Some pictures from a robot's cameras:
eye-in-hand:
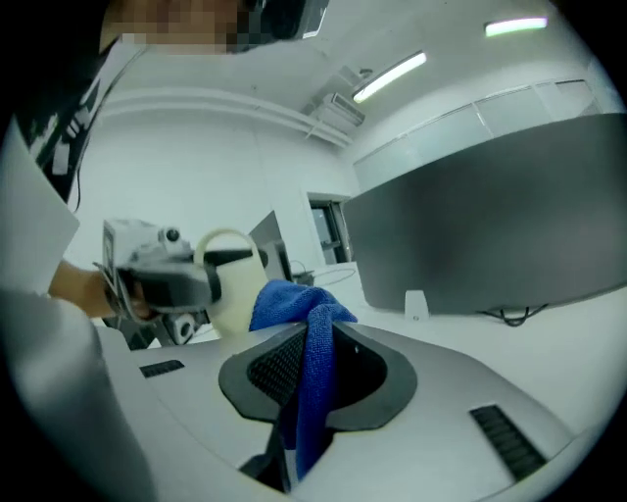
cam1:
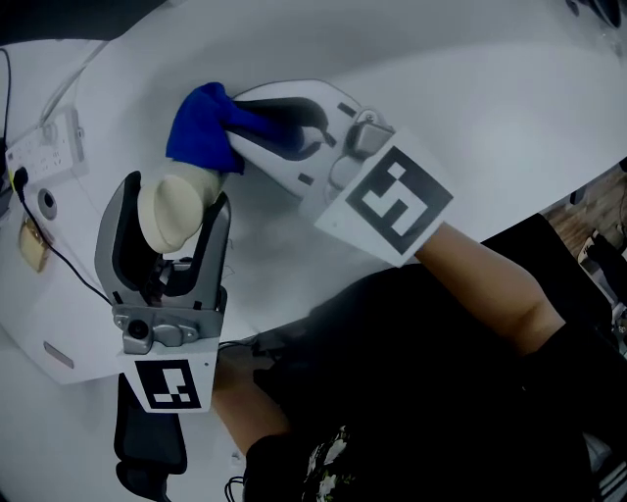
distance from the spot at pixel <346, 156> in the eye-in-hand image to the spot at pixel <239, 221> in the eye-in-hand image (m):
2.46
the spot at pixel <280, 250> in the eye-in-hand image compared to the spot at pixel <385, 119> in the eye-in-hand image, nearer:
spot at pixel <280, 250> in the eye-in-hand image
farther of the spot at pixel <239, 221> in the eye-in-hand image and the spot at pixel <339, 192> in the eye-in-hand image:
spot at pixel <339, 192> in the eye-in-hand image
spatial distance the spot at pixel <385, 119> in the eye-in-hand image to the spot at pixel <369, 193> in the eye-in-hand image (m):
2.93
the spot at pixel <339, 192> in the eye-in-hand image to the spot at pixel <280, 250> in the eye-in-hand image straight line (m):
2.34
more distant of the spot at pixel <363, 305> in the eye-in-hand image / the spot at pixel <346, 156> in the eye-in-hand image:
spot at pixel <346, 156> in the eye-in-hand image
